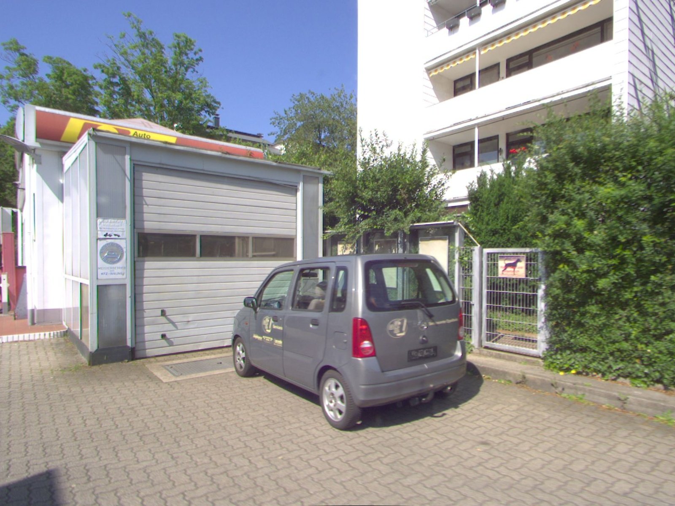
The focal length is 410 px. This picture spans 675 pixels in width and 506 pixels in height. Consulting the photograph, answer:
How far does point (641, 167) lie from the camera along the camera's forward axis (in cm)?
399

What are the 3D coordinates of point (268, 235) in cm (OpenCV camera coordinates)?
(-134, -33, 815)

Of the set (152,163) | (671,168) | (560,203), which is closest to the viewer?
(671,168)

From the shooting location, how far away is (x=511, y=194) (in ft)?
24.2

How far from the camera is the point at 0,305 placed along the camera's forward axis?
492 inches

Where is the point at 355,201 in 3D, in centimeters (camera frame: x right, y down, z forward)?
(37, -96, 804)

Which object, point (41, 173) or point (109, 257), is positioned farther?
point (41, 173)

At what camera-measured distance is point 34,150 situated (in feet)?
29.2

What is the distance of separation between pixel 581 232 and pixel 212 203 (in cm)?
581

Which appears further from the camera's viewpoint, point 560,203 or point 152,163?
point 152,163

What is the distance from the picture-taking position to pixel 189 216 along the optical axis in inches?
287

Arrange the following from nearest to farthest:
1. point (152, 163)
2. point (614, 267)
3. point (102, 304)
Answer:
1. point (614, 267)
2. point (102, 304)
3. point (152, 163)

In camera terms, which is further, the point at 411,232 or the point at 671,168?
the point at 411,232

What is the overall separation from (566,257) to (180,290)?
234 inches

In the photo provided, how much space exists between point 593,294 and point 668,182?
1.45 m

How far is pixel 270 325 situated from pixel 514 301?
5.06m

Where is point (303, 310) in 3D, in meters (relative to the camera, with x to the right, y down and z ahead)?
(-0.36, 0.61, 4.55)

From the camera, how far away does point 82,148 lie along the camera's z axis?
6962 millimetres

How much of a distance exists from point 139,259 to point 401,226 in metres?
4.26

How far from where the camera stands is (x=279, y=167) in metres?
8.23

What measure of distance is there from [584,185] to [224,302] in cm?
596

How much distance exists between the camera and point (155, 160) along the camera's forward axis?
6925 mm

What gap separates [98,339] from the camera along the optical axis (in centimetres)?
640
